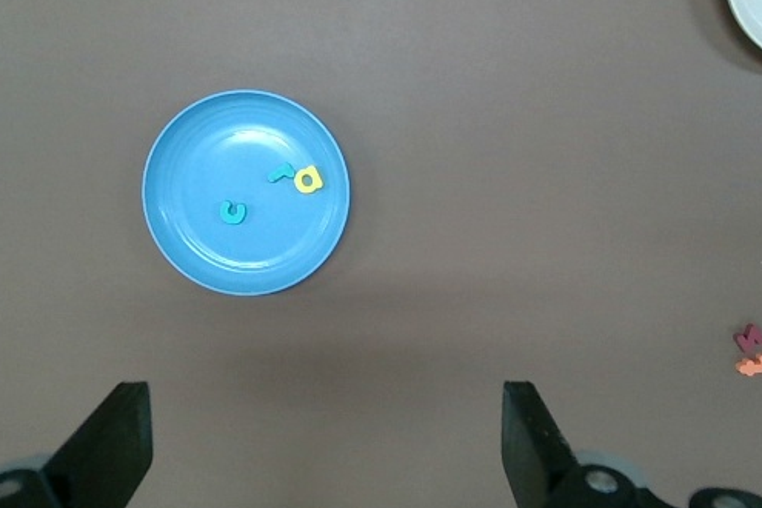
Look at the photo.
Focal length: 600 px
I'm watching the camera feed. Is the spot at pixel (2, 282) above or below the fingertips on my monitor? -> In the photo, the spot at pixel (2, 282) is above the fingertips.
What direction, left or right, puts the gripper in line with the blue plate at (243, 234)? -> For the blue plate, it's left.
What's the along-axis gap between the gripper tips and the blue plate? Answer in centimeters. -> Estimated 42.0 centimetres.
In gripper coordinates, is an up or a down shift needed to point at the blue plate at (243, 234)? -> It's down in the gripper's frame.
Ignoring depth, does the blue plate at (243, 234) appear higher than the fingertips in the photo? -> Yes.
